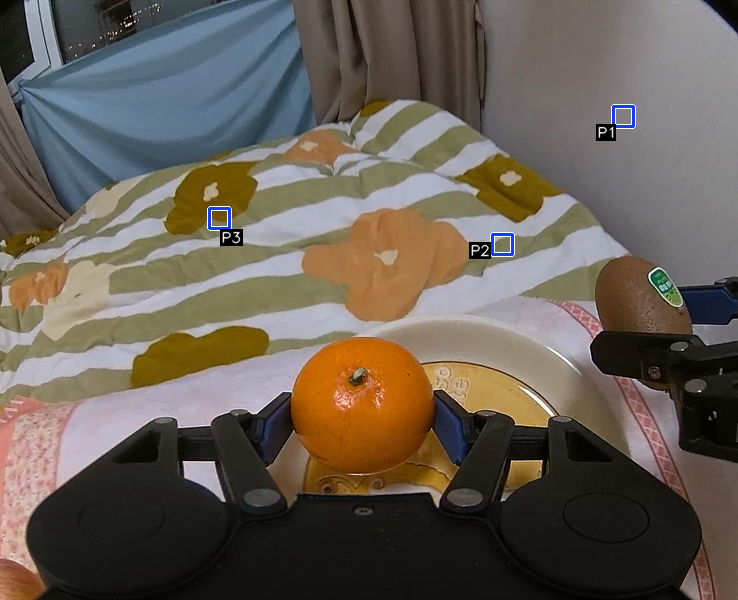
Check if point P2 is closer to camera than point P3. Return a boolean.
true
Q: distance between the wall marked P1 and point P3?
39.2 inches
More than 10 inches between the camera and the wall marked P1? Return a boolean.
true
